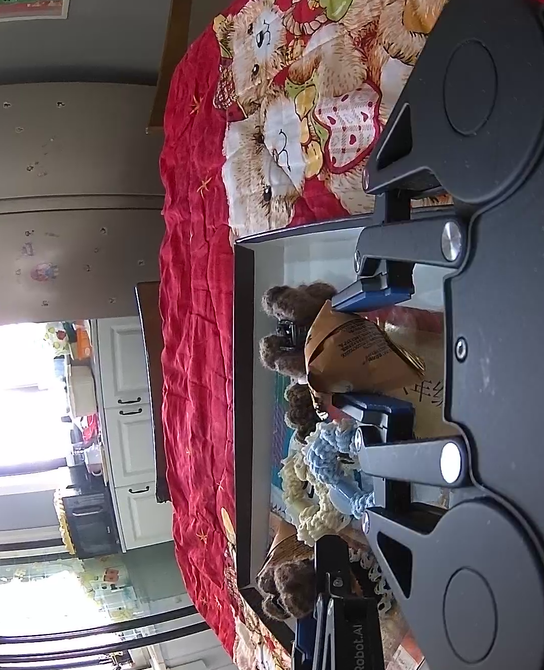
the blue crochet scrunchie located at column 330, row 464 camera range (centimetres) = 19.9
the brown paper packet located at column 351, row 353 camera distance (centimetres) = 12.6
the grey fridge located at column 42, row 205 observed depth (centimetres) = 105.6
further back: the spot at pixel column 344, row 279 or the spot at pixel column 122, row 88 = spot at pixel column 122, row 88
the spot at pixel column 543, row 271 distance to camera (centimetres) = 4.0
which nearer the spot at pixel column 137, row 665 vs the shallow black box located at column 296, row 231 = shallow black box located at column 296, row 231
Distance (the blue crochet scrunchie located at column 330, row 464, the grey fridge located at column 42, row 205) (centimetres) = 128.5
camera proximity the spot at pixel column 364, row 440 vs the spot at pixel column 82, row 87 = spot at pixel column 364, row 440
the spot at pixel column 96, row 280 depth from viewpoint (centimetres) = 120.7
